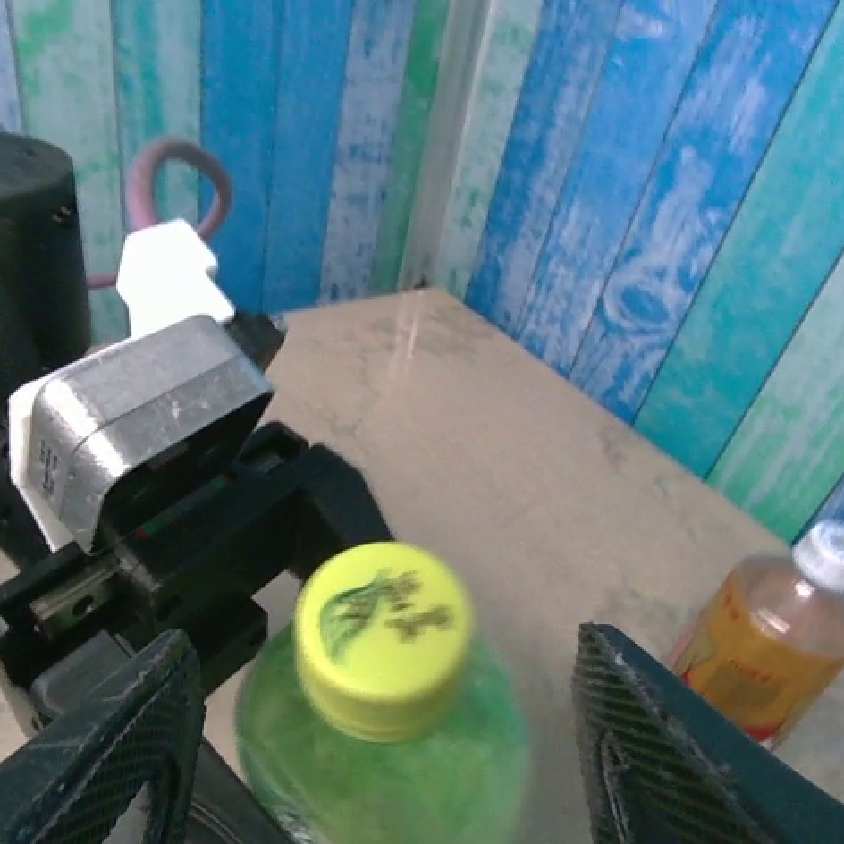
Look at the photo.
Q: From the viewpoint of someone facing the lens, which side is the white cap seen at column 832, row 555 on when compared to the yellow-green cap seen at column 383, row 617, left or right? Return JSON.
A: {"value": "left"}
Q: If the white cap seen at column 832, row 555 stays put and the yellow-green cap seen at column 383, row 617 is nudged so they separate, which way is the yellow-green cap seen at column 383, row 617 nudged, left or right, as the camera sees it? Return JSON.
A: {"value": "left"}
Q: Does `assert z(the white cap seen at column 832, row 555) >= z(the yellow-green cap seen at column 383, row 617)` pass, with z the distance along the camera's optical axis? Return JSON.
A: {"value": "yes"}
